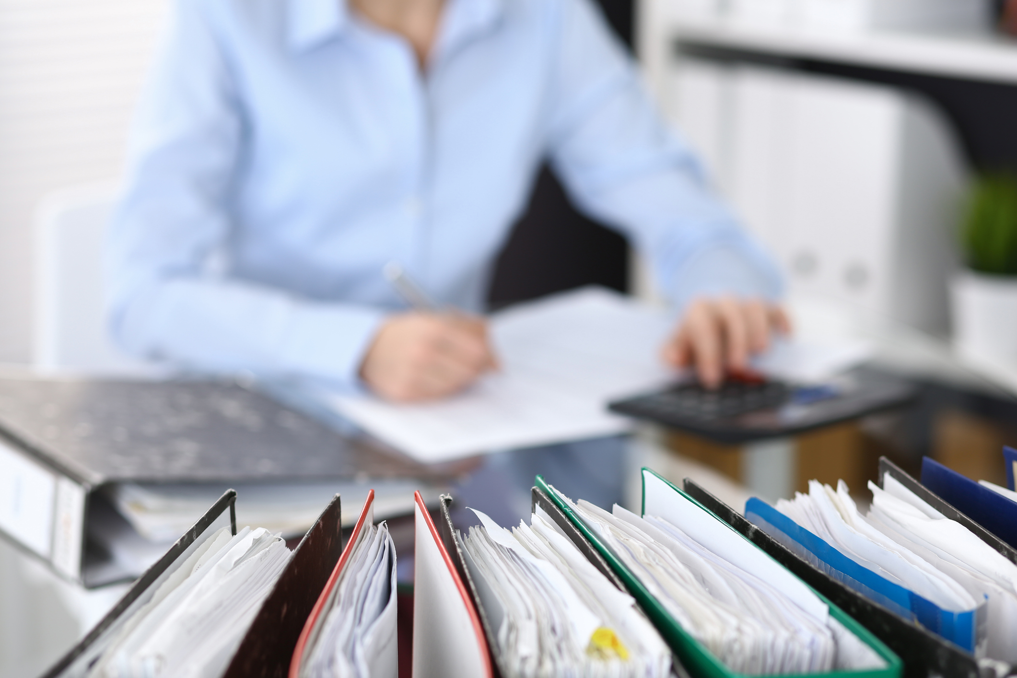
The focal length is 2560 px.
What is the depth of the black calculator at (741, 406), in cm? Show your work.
Edges: (609, 409), (914, 389)
True size ≈ 26.3 cm
Size in pixels = √((914 − 609)² + (409 − 389)²) = 306 px
Distance = focal length × true size / size in pixels = 2560 × 26.3 / 306 = 220.0 cm
